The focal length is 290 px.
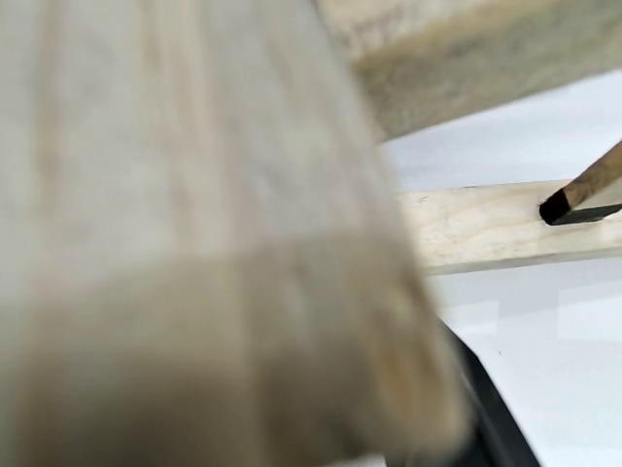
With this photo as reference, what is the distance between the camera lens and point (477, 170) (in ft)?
0.545

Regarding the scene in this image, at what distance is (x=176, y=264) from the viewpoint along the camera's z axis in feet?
0.252

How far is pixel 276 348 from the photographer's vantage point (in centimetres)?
6.4

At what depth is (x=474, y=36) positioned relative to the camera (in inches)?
2.64

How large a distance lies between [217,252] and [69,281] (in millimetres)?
37

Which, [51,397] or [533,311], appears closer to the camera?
[51,397]

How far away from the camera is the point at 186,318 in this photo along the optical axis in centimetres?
6.2

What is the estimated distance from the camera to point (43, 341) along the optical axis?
0.061 m

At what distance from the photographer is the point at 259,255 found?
0.237 ft

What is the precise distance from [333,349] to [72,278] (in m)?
0.067

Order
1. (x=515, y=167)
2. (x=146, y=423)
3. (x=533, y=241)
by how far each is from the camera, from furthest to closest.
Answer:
(x=515, y=167) → (x=533, y=241) → (x=146, y=423)

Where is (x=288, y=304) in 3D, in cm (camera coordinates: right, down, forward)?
(-0.5, 1.2, 7.0)

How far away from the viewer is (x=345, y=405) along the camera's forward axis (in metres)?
0.058

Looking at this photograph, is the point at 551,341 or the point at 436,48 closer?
the point at 436,48

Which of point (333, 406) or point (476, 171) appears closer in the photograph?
point (333, 406)

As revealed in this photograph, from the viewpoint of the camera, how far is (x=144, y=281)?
2.86 inches

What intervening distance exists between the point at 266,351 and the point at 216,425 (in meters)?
0.016

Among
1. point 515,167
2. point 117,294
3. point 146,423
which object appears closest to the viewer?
point 146,423

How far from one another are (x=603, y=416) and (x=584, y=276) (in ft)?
0.206

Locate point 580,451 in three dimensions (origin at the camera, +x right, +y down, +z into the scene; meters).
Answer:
(0.117, 0.086, 0.123)

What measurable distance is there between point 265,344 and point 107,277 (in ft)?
0.144

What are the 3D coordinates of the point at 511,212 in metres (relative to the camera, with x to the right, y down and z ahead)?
(0.087, -0.017, 0.127)
